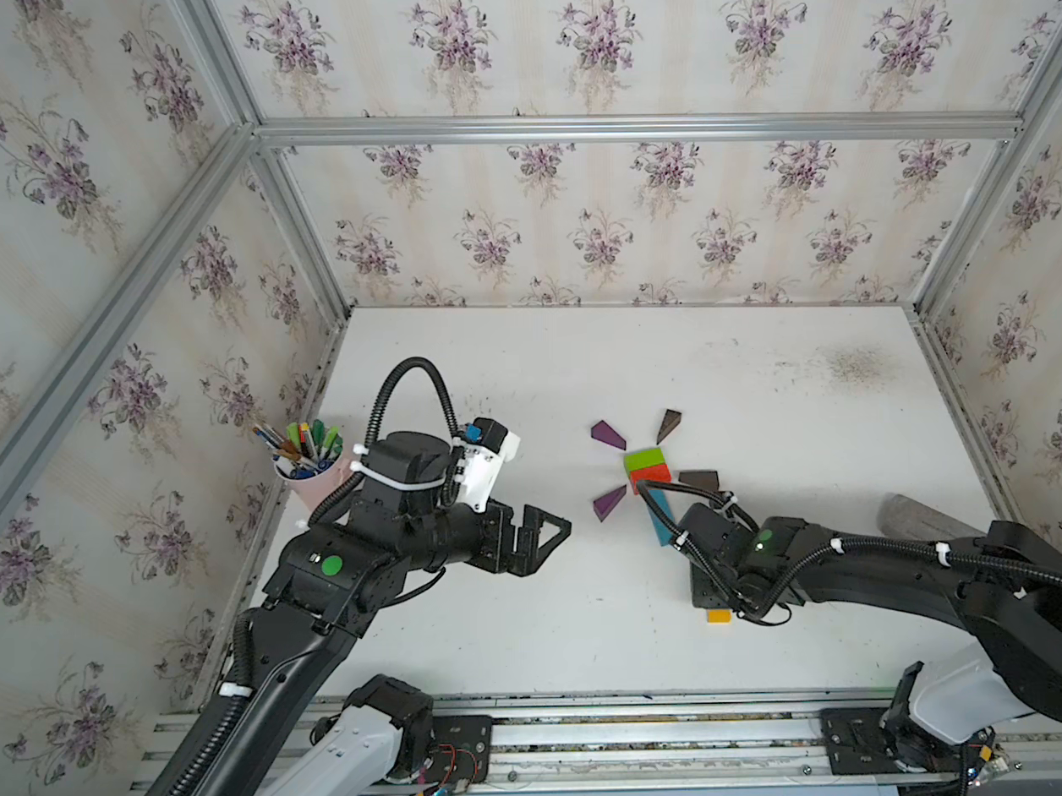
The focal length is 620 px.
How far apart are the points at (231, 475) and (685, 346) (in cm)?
77.7
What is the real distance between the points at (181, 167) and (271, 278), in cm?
24.1
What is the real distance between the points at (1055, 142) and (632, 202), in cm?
66.0
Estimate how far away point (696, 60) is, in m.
0.919
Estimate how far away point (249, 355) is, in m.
0.964
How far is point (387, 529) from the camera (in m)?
0.515
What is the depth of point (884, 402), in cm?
109.9
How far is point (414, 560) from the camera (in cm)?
55.3
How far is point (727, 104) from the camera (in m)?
0.970
